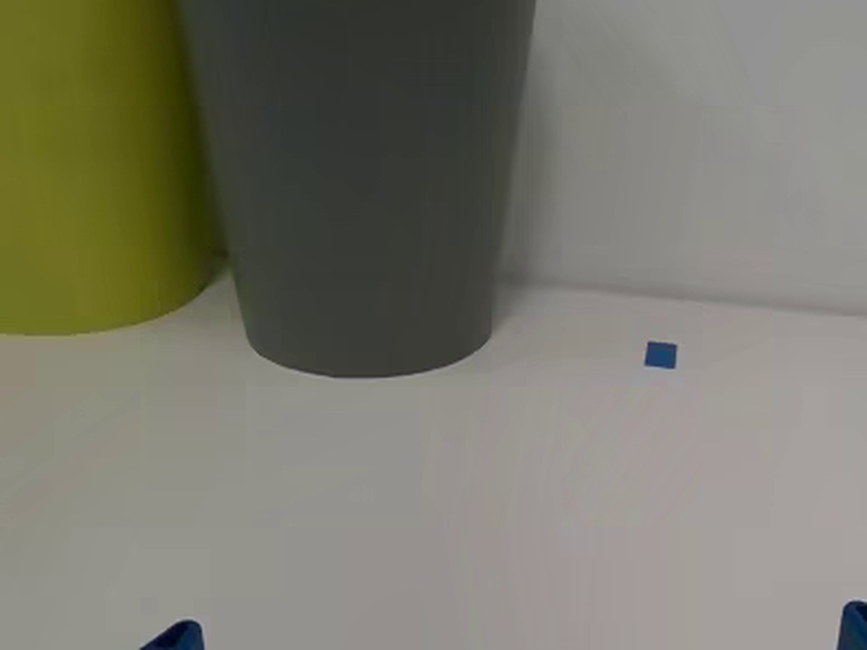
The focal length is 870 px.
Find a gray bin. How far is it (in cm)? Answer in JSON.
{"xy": [361, 139], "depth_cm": 42.7}
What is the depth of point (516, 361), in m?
0.527
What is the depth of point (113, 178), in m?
0.502
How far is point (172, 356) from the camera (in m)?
0.512
